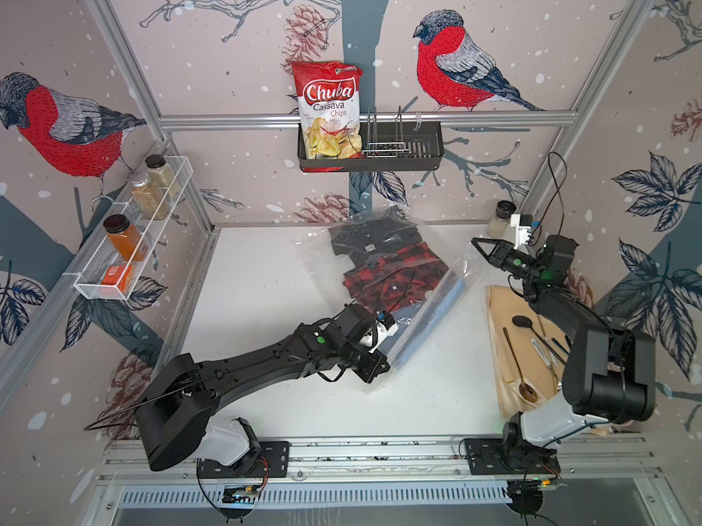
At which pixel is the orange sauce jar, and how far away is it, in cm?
(123, 234), 67.2 cm
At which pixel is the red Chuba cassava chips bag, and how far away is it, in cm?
(328, 94), 83.0 cm
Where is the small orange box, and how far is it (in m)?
(114, 275), 0.679 m
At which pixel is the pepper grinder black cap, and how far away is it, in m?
(504, 209), 1.123 m
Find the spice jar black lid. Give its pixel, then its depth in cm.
(154, 161), 81.5 cm
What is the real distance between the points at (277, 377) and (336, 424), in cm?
38.9
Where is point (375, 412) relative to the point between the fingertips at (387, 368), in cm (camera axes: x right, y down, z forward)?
-2.3, 12.7, 4.4
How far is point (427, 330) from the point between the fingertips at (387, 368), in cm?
14.2
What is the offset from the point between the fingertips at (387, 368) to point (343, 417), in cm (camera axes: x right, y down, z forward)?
-10.4, 13.5, 3.4
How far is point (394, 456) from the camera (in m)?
0.76
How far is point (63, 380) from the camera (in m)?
0.64
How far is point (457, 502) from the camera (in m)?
0.70
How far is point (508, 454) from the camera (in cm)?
68.6
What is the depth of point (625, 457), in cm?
76.0
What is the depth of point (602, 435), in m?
0.77
